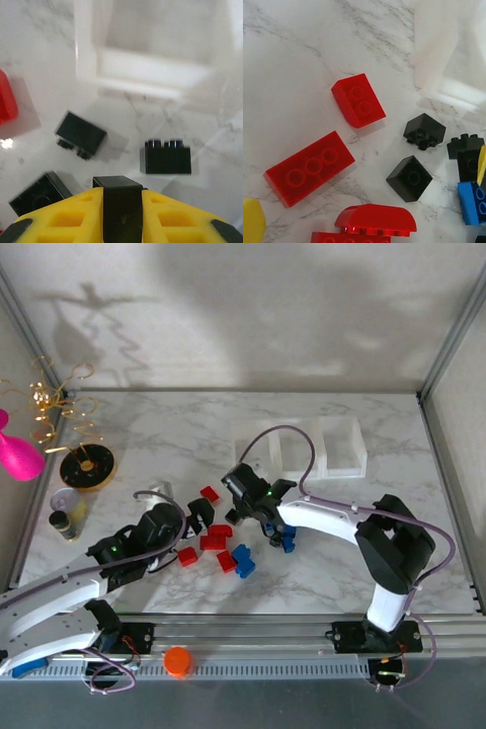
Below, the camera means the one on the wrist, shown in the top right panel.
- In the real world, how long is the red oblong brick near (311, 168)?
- 6.4cm
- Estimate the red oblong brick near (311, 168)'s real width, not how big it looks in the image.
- 3.2cm
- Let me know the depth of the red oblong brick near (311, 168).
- 20.8cm
